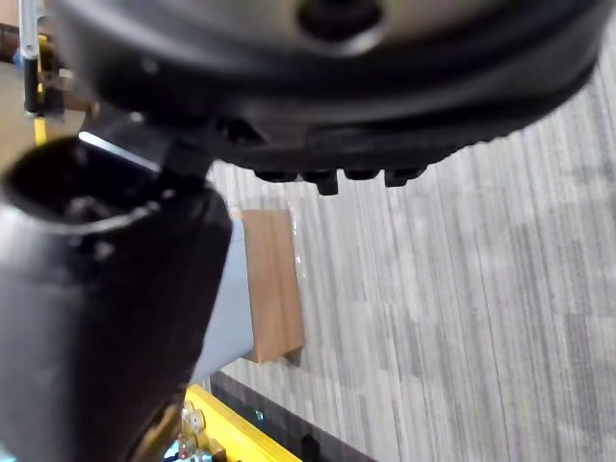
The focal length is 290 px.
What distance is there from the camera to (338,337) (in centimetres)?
108.0

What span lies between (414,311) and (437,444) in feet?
1.29

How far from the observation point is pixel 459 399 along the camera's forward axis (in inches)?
30.57

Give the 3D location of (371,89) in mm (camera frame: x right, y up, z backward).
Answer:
(9, 24, -46)

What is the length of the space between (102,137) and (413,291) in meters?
0.85

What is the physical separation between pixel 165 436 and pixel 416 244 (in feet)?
2.58

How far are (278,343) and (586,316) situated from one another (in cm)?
94.5

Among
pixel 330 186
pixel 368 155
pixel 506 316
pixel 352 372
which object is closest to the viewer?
pixel 368 155

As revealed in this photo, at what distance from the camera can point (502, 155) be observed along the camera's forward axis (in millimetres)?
614

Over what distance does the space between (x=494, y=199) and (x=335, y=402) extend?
3.094ft

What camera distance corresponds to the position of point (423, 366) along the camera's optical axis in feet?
2.76

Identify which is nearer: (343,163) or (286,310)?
(343,163)

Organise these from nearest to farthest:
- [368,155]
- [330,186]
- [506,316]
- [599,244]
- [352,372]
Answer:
[368,155], [330,186], [599,244], [506,316], [352,372]

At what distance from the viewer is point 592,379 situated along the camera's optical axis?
56.2cm

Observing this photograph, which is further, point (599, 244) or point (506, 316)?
point (506, 316)

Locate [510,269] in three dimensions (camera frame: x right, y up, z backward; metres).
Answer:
(0.432, -0.065, -0.639)

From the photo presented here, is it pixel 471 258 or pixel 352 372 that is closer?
pixel 471 258

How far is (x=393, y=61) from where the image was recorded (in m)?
0.04

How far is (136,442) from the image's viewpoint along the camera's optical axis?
6.6 centimetres

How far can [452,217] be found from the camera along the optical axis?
0.71 metres

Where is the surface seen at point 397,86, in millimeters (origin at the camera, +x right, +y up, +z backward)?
(13, 24, -46)

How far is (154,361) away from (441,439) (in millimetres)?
1028

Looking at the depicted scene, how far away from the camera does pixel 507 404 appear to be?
689mm
